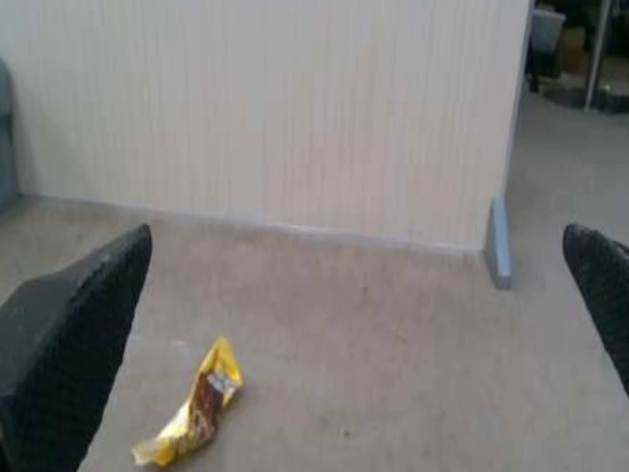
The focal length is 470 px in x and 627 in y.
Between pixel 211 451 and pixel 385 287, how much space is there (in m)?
0.47

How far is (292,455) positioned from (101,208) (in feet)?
2.80

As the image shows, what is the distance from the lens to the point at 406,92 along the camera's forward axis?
1.04 m

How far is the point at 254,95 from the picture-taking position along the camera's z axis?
1094 mm

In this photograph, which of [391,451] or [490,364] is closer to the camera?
[391,451]

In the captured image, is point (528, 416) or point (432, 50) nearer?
point (528, 416)

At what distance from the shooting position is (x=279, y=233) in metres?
1.17

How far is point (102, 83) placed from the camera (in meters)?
1.14

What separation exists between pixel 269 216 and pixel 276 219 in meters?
0.02

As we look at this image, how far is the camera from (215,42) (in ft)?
3.49

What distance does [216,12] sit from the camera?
40.97 inches

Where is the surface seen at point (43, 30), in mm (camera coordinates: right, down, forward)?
(-645, -367, 1112)

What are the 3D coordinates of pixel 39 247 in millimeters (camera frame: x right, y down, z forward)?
(-627, 19, 1070)

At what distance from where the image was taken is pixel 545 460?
0.64 m

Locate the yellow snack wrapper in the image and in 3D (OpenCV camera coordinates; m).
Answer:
(193,418), at (-0.165, 0.187, 0.640)

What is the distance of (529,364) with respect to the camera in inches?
31.75

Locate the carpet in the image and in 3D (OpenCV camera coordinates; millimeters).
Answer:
(393,427), at (115, 209, 682)

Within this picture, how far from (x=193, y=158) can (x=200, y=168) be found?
26 millimetres
